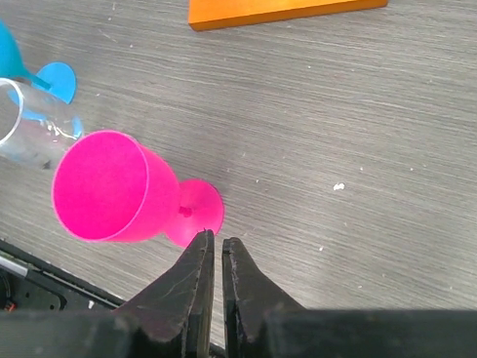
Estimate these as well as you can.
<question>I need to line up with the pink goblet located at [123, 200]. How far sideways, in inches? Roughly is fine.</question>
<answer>Roughly 3 in left.</answer>
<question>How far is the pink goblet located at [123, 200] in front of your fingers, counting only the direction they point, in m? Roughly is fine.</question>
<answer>Approximately 0.15 m.</answer>
